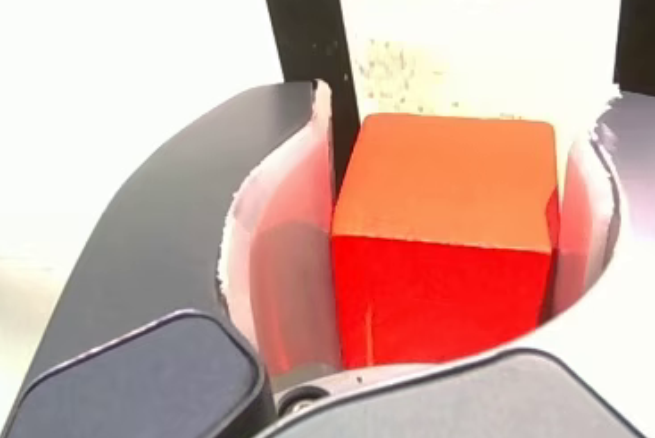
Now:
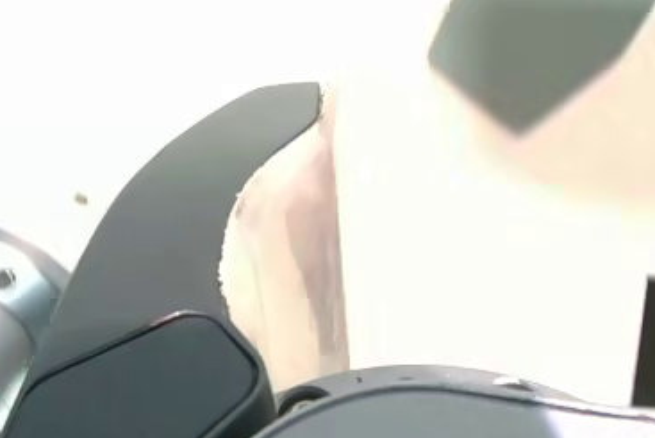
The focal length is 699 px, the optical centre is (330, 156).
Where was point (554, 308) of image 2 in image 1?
[158, 14]
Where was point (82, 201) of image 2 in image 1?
out of view
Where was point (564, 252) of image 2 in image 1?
out of view
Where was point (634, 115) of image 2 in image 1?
out of view
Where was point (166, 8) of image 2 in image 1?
out of view
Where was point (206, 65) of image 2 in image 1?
out of view
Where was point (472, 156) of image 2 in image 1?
out of view
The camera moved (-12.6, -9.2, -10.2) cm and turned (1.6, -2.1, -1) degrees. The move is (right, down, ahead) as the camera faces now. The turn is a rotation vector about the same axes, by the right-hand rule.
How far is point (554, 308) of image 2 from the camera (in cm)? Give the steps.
Same point in image 1: (158, 14)
Lens distortion: small
Corrected for the turn = (158, 14) rotated by (-1.6, 2.1, 1) degrees = (188, 33)
Parallax in x = 188 − 554 = -366 px
Pixels from centre = 188 − 330 = -142 px
Depth = (focal length × move right − pixels from centre × move ahead) / parallax = (699 × (-12.6) − (-142) × (-10.2)) / (-366) = (-8807.4 − 1448.4) / (-366) = -10255.8 / (-366) = 28.0 cm
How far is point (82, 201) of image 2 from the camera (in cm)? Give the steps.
Same point in image 1: out of view, so can't triangulate
Depth ≈ 30.8 cm
